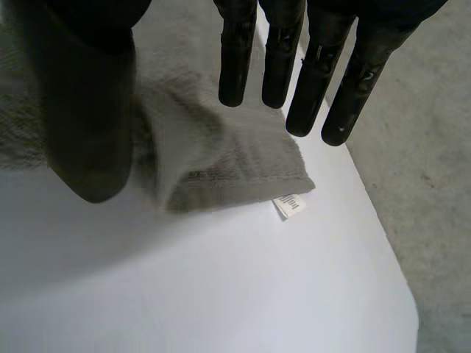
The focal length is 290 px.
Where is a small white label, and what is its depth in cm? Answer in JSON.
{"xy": [289, 206], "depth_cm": 30.5}
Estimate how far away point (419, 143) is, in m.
0.538
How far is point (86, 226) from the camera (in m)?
0.141
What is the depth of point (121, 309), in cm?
13.9
